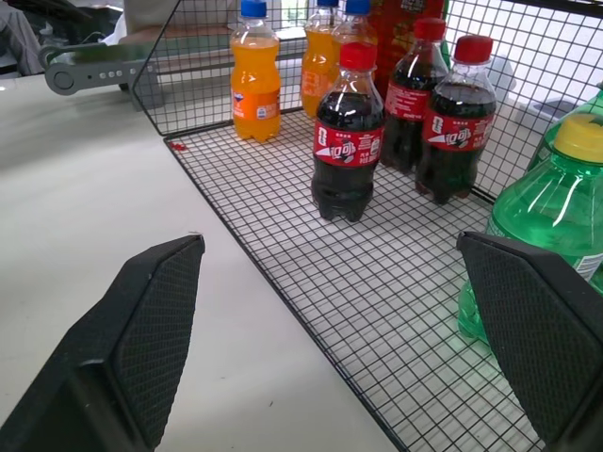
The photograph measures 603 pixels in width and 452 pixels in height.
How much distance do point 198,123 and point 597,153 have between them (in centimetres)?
46.9

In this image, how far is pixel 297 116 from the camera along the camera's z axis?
568 millimetres

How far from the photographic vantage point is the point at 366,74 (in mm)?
311

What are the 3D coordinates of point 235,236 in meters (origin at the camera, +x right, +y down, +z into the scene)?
(-0.055, 0.011, 0.344)

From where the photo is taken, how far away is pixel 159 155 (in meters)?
0.464

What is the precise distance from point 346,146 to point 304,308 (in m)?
0.146

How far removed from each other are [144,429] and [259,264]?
0.831 ft

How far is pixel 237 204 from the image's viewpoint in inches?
15.27

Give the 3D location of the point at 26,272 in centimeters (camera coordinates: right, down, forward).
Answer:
(-21.8, 3.9, 30.1)

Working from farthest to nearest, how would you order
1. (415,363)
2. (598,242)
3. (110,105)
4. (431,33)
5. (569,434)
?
(110,105) > (431,33) > (415,363) > (598,242) > (569,434)

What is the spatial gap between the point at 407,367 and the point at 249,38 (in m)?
0.387

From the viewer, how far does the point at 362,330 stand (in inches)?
10.63

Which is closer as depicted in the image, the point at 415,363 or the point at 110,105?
the point at 415,363

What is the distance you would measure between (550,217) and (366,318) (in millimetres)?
138

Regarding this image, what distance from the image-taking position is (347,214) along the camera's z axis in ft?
1.222

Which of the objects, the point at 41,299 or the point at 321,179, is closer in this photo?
the point at 41,299

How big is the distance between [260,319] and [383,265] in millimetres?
121

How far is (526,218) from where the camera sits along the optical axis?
0.694 ft

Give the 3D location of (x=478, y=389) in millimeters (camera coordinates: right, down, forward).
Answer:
(118, 106, 237)

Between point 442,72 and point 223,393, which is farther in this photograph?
point 442,72

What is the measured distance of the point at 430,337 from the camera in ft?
0.878

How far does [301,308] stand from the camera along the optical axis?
0.283 m

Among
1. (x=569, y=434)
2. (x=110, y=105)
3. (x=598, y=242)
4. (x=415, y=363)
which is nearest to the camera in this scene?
(x=569, y=434)
